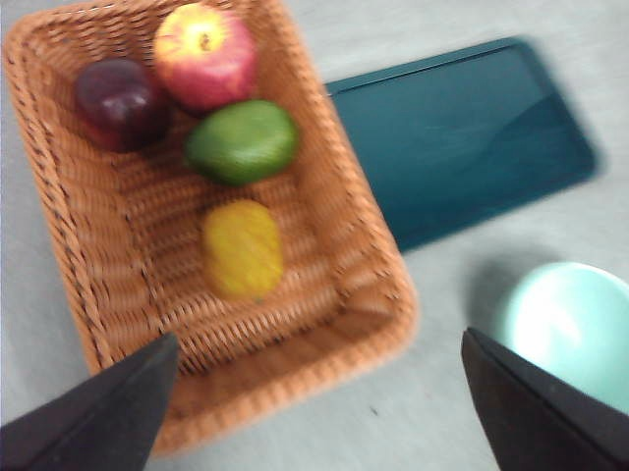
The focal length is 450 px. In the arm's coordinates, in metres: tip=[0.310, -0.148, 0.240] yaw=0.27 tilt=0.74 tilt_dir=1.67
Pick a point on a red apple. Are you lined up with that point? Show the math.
Red apple: at (203, 46)
Where the gripper would land, going straight down: (283, 376)
Error right in the image ≈ -0.061 m
Error up in the image ≈ 0.206 m
Image right, in the arm's axes = (cos(yaw), sin(yaw)) = (cos(0.27), sin(0.27)) = (0.964, 0.267)
Image up, in the arm's axes = (-sin(yaw), cos(yaw)) = (-0.267, 0.964)
Move = error right * image right + error up * image up = -0.061 * (0.964, 0.267) + 0.206 * (-0.267, 0.964) = (-0.114, 0.182) m
New position = tip + move = (0.310, -0.148) + (-0.114, 0.182) = (0.196, 0.034) m
Length of the move = sqrt((-0.114)^2 + 0.182^2) = 0.215 m
Lined up (within 0.02 m)? 0.215 >= 0.02, so no
